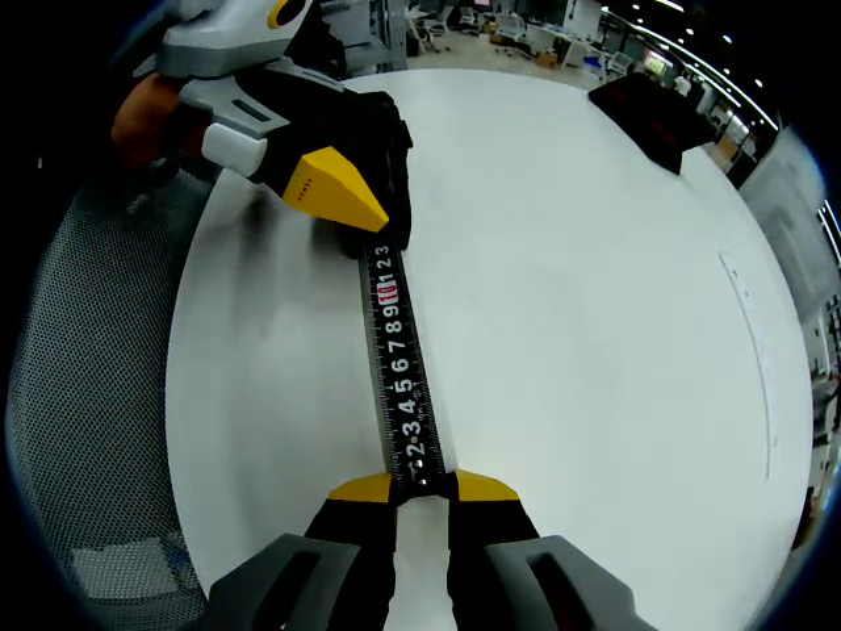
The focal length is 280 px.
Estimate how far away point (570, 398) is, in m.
0.14
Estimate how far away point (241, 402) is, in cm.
13.5
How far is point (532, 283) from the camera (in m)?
0.16
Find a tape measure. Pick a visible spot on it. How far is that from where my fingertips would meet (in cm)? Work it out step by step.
Where the fingertips would meet: at (431, 461), depth ≈ 12.5 cm
Tape measure: at (401, 388), depth ≈ 11.9 cm
Forward = object depth - fingertip depth = 11.9 - 12.5 = -0.6 cm
Right of the fingertips ≈ -1.3 cm
Down from the fingertips ≈ -3.8 cm
Total distance = sqrt(forward^2 + right^2 + down^2) = sqrt((-0.6)^2 + (-1.3)^2 + (-3.8)^2) = 4.1 cm
